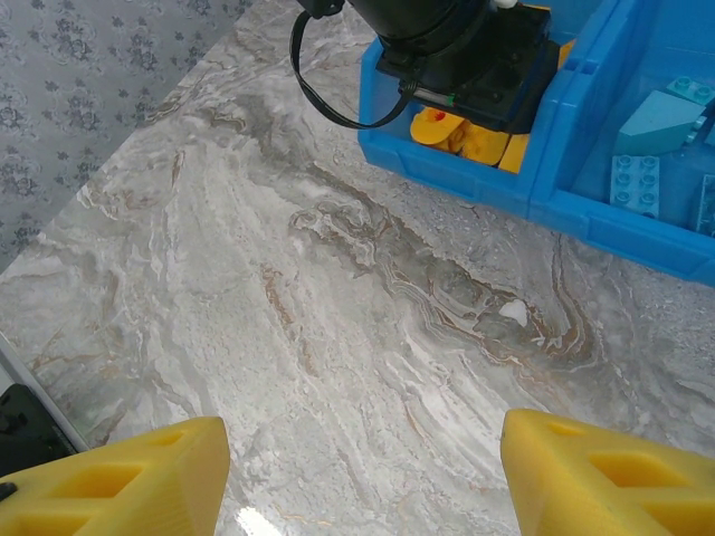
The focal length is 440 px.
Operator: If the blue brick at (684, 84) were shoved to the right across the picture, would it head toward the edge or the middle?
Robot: The edge
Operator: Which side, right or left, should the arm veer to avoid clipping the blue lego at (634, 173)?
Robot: Left
